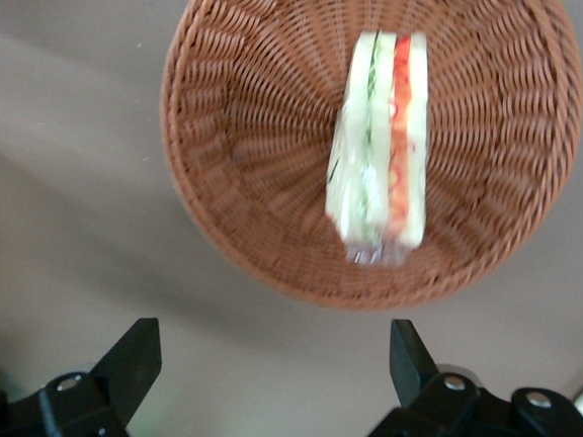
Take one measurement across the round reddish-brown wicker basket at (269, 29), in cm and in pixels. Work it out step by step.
Real size ≈ 29.0 cm
Edge pixels: (163, 129), (579, 129)
Size in pixels = 579 − 163 = 416 px
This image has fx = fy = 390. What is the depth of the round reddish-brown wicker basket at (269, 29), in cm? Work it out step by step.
Depth = focal length × real size ÷ size in pixels = 390 × 29.0 ÷ 416 = 27.2 cm
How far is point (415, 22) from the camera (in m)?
0.28
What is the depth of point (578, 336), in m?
0.38
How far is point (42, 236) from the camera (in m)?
0.41
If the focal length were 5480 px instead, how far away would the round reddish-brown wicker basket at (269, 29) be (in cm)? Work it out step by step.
Depth = focal length × real size ÷ size in pixels = 5480 × 29.0 ÷ 416 = 382.0 cm
